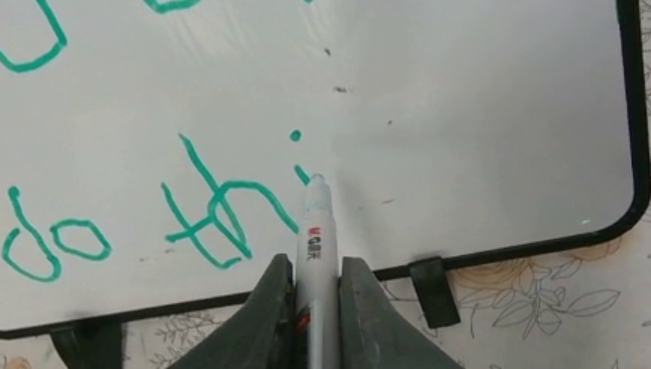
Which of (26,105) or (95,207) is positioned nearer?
(26,105)

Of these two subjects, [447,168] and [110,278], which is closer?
[447,168]

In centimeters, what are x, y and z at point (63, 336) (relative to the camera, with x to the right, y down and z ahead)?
(-11.4, 6.6, 27.9)

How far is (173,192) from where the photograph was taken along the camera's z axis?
9.62 inches

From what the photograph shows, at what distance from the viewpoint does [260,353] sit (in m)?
0.09

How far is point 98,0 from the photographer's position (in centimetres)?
20.6

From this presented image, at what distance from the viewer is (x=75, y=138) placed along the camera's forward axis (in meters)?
0.24

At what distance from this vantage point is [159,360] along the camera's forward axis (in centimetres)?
29.6

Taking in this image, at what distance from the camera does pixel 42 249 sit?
0.27m

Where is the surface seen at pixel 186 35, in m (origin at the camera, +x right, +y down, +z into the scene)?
(-0.045, -0.048, 0.209)

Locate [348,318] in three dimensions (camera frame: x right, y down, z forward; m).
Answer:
(0.004, 0.023, 0.110)

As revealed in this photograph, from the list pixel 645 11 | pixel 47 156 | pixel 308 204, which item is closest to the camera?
pixel 308 204

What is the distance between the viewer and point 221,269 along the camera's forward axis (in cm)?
26.3

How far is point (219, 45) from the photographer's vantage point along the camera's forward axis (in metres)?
0.21

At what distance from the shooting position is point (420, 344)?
0.09m

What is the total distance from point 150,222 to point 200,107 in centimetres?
5.8

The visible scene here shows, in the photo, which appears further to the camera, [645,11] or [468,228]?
[645,11]

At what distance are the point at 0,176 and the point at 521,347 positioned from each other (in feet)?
0.70

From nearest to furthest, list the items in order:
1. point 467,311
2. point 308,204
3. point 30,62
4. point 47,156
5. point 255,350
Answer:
point 255,350 → point 308,204 → point 30,62 → point 47,156 → point 467,311

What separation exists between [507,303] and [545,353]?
0.078ft

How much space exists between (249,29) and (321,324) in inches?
4.59

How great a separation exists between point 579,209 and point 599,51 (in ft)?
0.19

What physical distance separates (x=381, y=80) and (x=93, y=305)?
0.542 feet
